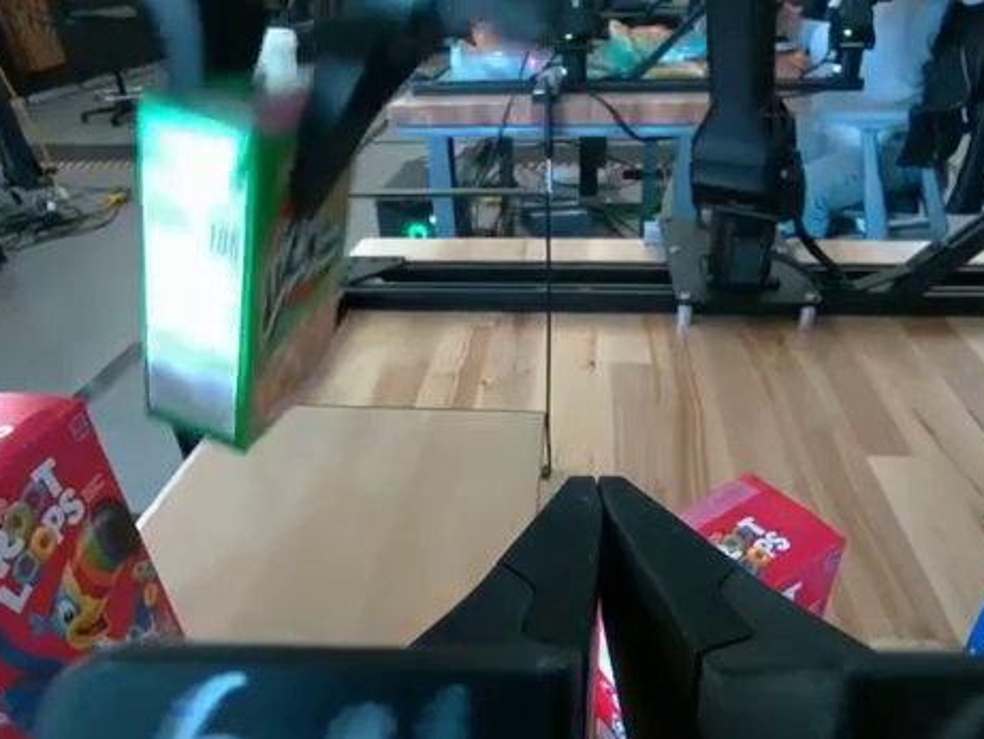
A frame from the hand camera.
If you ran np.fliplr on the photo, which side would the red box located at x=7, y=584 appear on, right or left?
right
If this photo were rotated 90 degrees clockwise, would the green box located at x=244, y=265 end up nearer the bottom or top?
top
